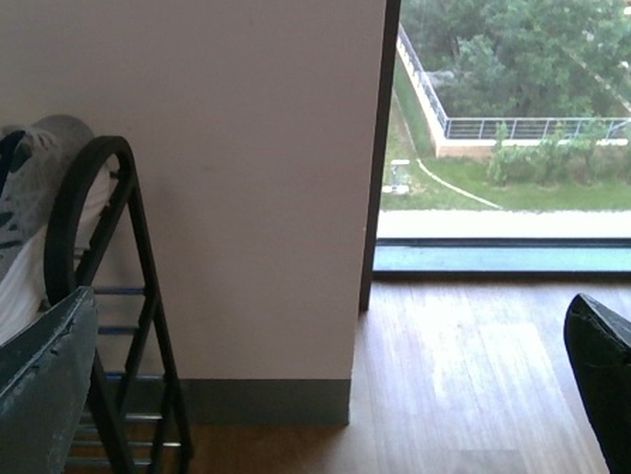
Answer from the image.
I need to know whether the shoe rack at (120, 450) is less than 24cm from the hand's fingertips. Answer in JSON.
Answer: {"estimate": false}
